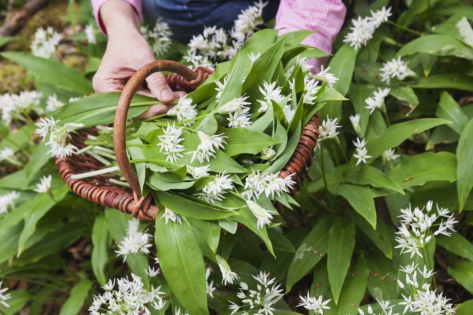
nearer of the white flower cluster at <421, 227> and the broad green leaf at <100, 109> ... The white flower cluster
the wicker basket len ... 29 cm
the white flower cluster at <421, 227> span ... 6 cm
distance camera to the wicker basket ... 61 cm
range to the flower stem at <325, 179> ... 67 cm
